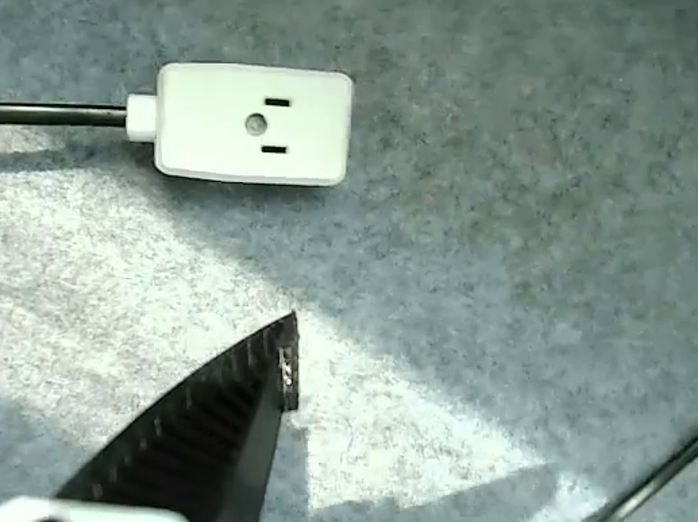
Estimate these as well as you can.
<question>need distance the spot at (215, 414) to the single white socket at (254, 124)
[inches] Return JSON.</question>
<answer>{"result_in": 3.2}</answer>
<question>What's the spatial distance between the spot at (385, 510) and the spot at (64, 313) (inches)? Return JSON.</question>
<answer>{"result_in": 4.7}</answer>
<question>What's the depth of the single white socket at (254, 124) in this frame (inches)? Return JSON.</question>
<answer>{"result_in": 6.1}</answer>
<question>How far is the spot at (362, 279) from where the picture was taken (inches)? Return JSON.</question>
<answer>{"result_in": 7.4}</answer>
